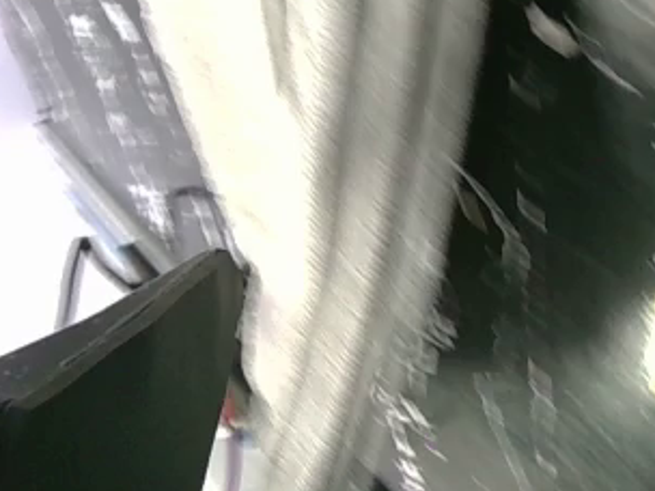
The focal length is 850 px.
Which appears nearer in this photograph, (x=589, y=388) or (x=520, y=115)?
(x=520, y=115)

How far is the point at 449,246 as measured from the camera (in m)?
0.224

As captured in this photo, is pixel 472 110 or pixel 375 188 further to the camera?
pixel 472 110

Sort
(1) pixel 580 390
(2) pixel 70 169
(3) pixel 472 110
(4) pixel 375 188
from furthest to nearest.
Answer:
(2) pixel 70 169, (1) pixel 580 390, (3) pixel 472 110, (4) pixel 375 188

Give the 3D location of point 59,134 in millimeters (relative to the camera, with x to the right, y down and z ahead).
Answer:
(-209, -90, 705)

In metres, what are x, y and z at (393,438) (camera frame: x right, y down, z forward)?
(0.028, 0.078, 0.352)

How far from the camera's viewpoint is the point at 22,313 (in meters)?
0.911

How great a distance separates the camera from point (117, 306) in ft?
0.409

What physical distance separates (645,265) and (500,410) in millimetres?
101

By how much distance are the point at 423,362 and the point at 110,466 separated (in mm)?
184

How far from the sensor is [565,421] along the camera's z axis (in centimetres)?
21.7

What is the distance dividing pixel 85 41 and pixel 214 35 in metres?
0.257

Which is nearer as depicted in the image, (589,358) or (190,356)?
(190,356)

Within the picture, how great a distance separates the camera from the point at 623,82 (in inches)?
5.41

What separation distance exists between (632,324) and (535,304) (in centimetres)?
3.3

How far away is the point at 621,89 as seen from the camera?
0.455ft

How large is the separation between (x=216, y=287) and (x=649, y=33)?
8.2 cm

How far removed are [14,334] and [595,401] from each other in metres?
0.812

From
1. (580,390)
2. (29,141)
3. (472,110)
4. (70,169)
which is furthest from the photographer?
(29,141)

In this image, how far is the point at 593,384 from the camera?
0.196 meters

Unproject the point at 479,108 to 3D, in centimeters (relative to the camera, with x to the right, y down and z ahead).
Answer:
(3.3, -3.0, 18.0)

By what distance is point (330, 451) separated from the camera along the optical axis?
7.92 inches

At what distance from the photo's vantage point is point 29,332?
0.927 meters
